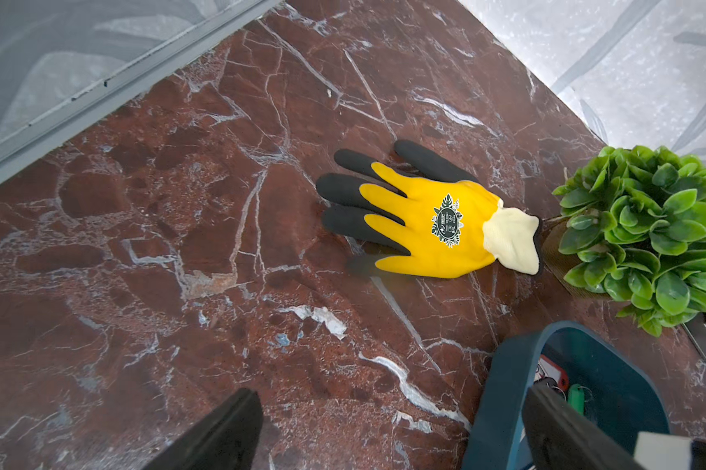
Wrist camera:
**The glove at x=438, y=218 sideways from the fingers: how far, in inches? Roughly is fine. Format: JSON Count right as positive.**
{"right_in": 2}

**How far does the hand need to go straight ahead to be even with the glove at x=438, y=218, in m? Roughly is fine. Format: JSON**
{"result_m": 0.18}

